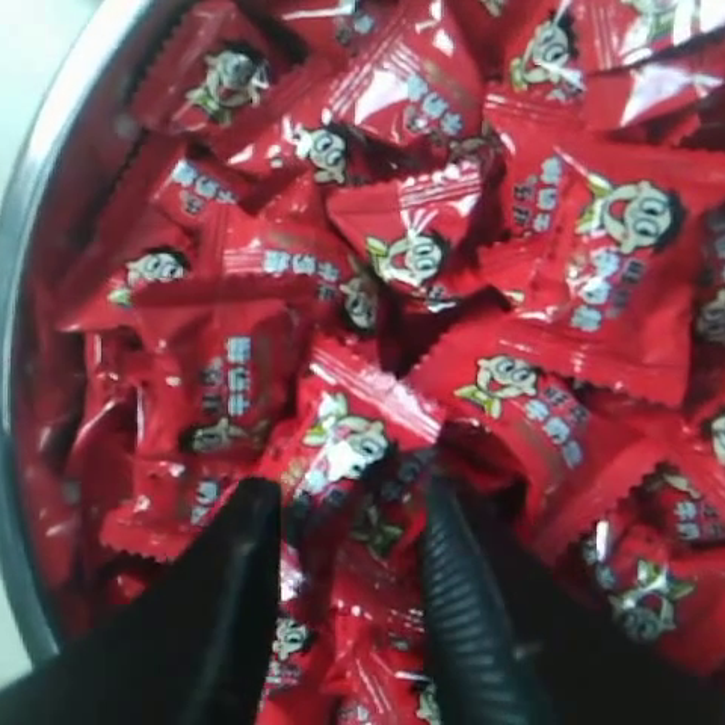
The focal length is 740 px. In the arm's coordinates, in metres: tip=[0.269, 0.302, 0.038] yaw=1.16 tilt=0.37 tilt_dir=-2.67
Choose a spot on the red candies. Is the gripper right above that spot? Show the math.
Red candies: pixel (603, 256)
Going straight down, the gripper lands at: (370, 506)
Error right in the picture ≈ 0.036 m
Error up in the picture ≈ 0.044 m
Picture right, in the arm's axes = (cos(yaw), sin(yaw)) = (cos(1.16), sin(1.16)) = (0.399, 0.917)
Picture up, in the arm's axes = (-sin(yaw), cos(yaw)) = (-0.917, 0.399)
Move = error right × picture right + error up × picture up = 0.036 × (0.399, 0.917) + 0.044 × (-0.917, 0.399) = (-0.026, 0.051) m
Goal = tip + move = (0.269, 0.302) + (-0.026, 0.051) = (0.243, 0.353) m
Length of the move = √((-0.026)² + 0.051²) = 0.057 m
Lined up (within 0.02 m)? 0.057 ≥ 0.02, so no
